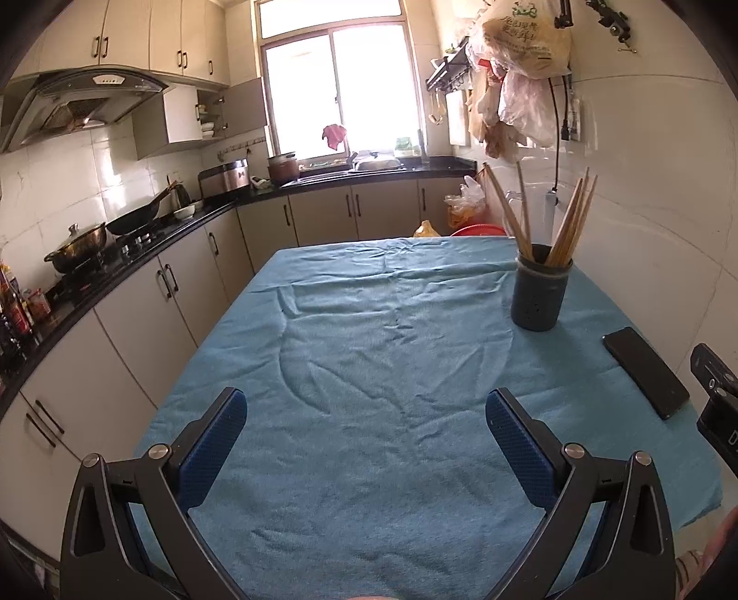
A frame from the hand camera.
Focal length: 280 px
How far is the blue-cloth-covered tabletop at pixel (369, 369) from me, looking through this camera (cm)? 32.6 centimetres
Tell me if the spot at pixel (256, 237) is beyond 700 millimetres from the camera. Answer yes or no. Yes
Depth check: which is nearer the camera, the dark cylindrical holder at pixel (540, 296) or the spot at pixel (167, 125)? The dark cylindrical holder at pixel (540, 296)
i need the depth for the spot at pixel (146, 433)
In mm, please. 244 millimetres
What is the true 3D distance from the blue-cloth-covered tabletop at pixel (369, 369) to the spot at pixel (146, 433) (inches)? 11.7 inches
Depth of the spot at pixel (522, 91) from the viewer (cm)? 54.8 centimetres
